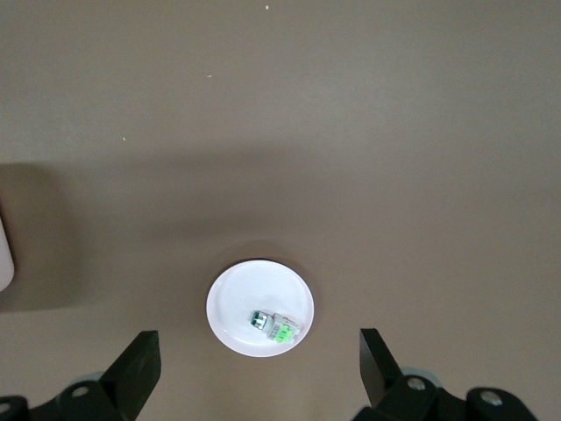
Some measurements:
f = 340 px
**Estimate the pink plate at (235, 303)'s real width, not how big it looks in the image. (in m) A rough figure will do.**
Probably around 0.19 meters.

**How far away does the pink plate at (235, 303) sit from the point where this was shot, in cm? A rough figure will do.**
Roughly 59 centimeters from the viewpoint.

